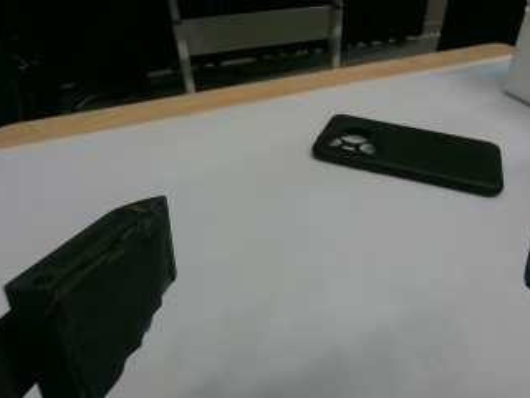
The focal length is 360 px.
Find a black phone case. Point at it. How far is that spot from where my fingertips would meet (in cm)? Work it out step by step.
Where the fingertips would meet: at (346, 223), depth: about 11.4 cm
Black phone case: at (409, 155), depth: about 31.7 cm
Forward = object depth - fingertip depth = 31.7 - 11.4 = 20.3 cm
Right of the fingertips: about 7.3 cm
Down from the fingertips: about -4.7 cm
Distance = sqrt(forward^2 + right^2 + down^2) = sqrt(20.3^2 + 7.3^2 + (-4.7)^2) = 22.1 cm
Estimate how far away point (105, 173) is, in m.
0.30
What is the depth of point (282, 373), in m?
0.18
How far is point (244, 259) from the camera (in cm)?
23.5
